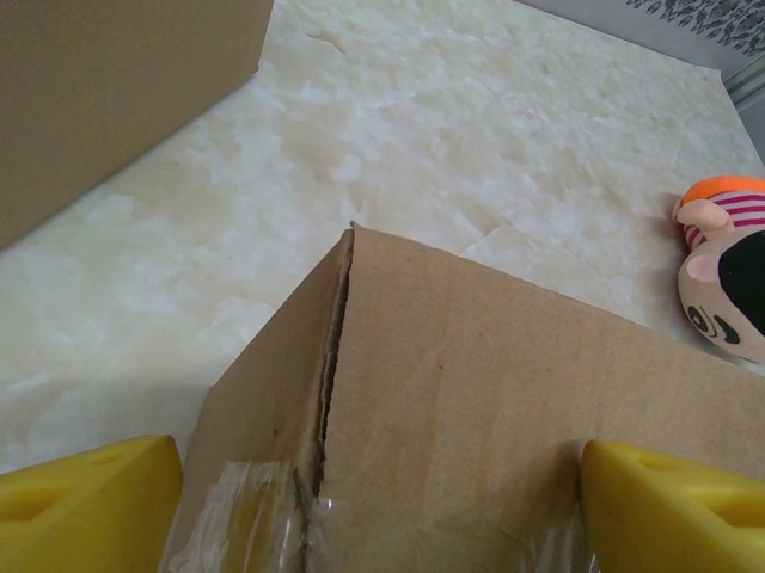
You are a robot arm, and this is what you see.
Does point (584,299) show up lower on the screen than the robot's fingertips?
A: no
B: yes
A
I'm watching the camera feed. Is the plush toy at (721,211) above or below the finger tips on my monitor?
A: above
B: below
A
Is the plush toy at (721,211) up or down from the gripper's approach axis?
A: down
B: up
A
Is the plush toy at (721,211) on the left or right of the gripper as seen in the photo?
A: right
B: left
A
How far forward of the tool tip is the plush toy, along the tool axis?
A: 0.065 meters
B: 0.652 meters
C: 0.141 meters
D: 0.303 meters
D
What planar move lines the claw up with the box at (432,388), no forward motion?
right by 0.010 meters and up by 0.018 meters
